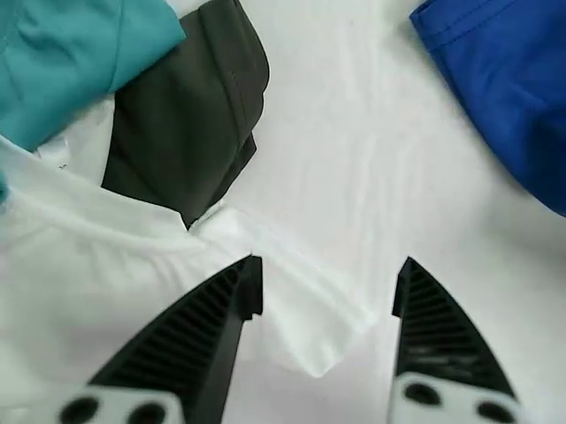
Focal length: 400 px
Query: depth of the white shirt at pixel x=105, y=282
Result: 210mm
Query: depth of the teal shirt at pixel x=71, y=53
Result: 167mm
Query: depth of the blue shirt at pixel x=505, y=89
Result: 187mm
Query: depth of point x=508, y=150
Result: 190mm
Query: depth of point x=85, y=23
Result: 166mm
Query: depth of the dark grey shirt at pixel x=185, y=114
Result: 184mm
